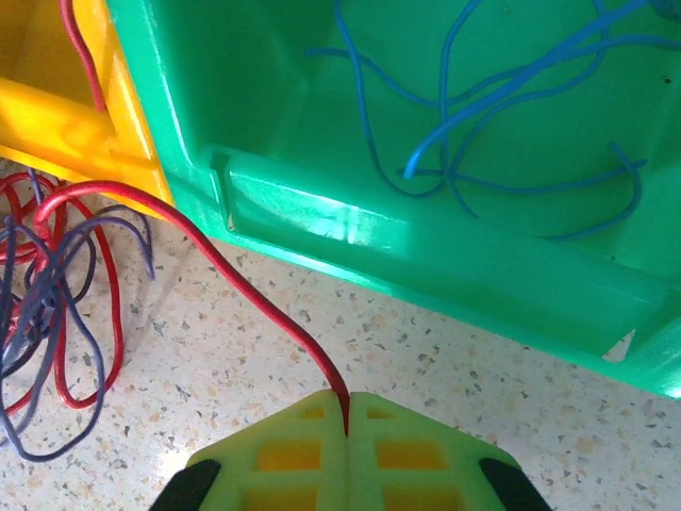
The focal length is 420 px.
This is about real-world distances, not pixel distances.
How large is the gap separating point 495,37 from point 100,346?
0.17 metres

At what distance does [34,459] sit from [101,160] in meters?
0.12

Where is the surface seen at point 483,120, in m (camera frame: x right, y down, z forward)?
(0.041, -0.041, 0.121)

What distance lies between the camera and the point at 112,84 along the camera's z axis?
8.0 centimetres

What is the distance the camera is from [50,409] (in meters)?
0.15

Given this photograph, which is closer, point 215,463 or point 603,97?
point 215,463

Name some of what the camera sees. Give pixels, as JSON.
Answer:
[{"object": "red cable", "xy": [266, 301]}]

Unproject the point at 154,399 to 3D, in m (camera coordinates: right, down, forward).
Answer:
(-0.065, 0.048, 0.143)

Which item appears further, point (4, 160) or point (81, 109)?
point (4, 160)

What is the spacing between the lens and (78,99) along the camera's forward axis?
0.496 ft

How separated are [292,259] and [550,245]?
0.184ft

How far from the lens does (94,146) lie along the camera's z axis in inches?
4.10

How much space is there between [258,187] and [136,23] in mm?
36

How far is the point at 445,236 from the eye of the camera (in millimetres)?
81

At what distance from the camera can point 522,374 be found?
0.388 feet

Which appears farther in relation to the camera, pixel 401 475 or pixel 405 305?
pixel 405 305

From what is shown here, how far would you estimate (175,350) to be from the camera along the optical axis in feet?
0.47

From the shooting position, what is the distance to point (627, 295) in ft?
0.25
